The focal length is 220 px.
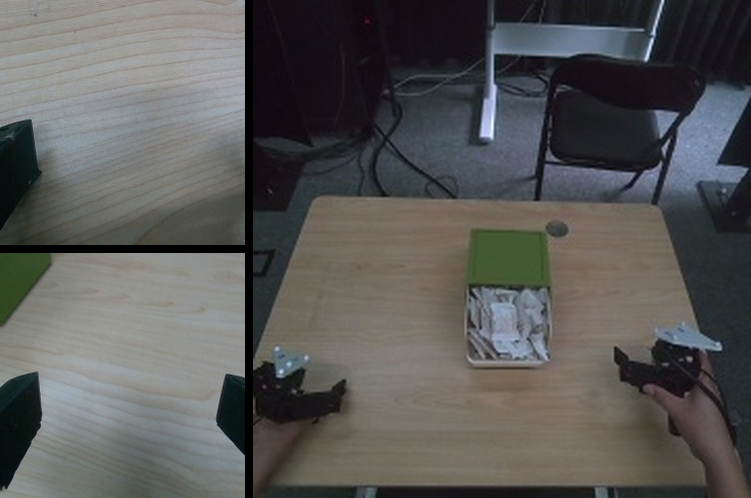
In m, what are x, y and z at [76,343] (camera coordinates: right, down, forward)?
(-0.044, -0.030, 0.207)

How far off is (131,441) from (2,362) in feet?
0.434

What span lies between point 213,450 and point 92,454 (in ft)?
0.280

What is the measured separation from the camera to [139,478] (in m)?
0.147

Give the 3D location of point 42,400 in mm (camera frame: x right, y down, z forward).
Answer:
(-64, 20, 174)

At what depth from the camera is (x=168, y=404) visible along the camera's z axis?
0.177 metres

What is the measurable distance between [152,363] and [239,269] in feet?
0.599

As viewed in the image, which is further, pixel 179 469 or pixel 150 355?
pixel 150 355

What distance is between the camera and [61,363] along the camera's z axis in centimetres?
19.4

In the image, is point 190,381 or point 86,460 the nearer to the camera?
point 86,460

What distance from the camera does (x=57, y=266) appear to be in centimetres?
27.5

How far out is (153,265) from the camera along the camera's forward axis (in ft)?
0.915

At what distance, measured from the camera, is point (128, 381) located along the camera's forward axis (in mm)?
187

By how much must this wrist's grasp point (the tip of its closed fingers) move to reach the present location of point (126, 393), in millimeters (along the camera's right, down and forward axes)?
(3, 8, 68)

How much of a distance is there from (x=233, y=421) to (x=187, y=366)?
112 mm

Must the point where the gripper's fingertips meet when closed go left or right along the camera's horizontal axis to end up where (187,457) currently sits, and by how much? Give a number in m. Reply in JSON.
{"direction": "right", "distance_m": 0.044}

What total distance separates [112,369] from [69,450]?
0.075 metres

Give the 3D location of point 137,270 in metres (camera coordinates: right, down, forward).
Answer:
(0.018, -0.128, 0.272)

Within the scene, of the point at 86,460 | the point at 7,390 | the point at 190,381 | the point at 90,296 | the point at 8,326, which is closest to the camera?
the point at 7,390

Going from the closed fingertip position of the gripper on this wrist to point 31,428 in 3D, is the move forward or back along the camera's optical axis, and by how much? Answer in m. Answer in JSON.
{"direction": "back", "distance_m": 0.031}

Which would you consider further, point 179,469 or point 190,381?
point 190,381

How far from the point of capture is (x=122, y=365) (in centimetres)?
19.5

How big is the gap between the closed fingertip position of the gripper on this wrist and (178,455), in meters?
0.076

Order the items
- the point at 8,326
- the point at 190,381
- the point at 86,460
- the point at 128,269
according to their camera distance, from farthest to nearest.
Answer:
the point at 128,269, the point at 8,326, the point at 190,381, the point at 86,460

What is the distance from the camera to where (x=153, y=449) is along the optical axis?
158 millimetres

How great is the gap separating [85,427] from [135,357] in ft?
0.249

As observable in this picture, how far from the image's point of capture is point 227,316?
0.232m
